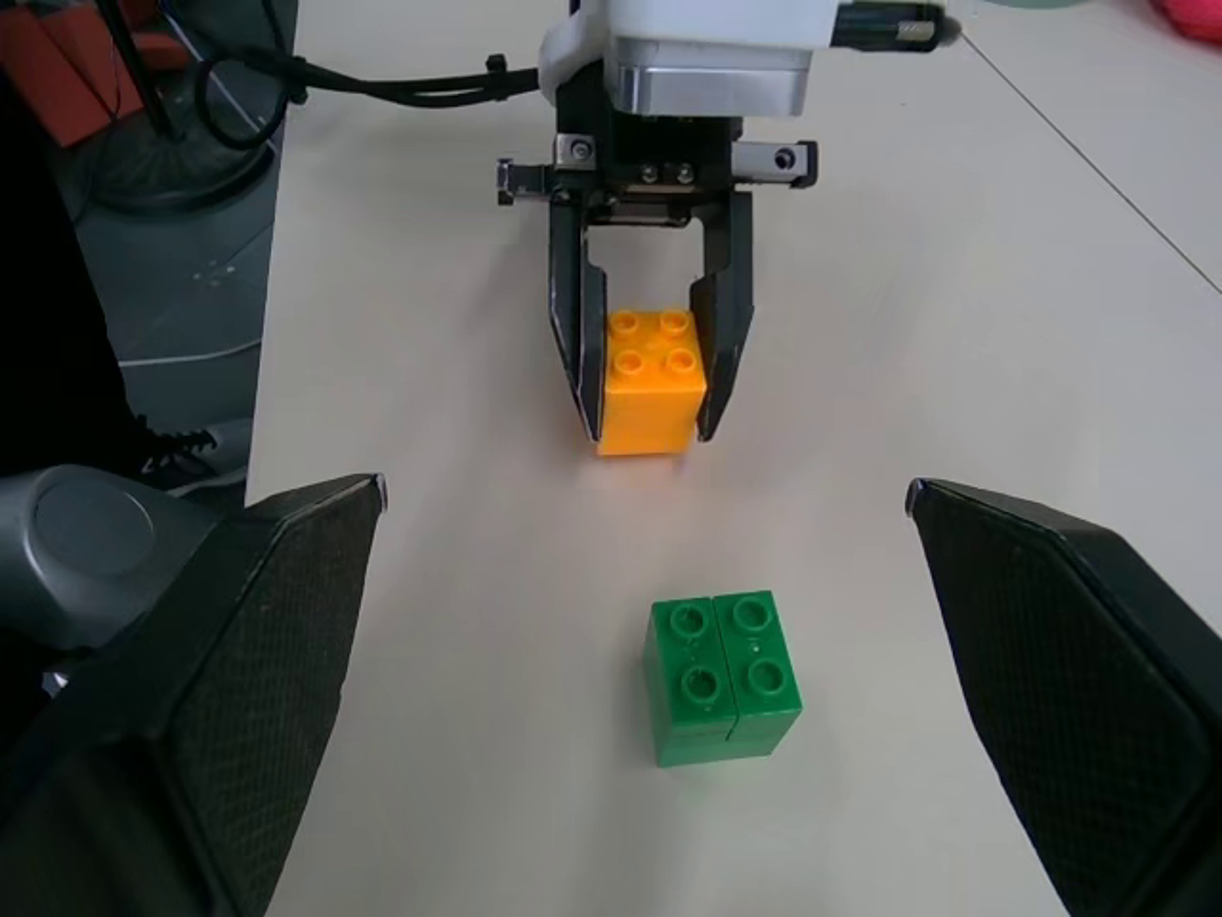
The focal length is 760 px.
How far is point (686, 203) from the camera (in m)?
0.225
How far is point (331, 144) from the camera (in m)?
0.358
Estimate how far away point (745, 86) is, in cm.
15.2
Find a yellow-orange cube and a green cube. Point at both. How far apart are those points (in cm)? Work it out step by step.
Yellow-orange cube: at (652, 375), depth ≈ 21.9 cm
Green cube: at (726, 673), depth ≈ 17.1 cm
Difference across the image ≈ 7.4 cm
Depth difference = 21.9 - 17.1 = 4.8 cm
Straight-line distance = √(difference across the image² + depth difference²) = √(7.4² + 4.8²) = 8.8 cm
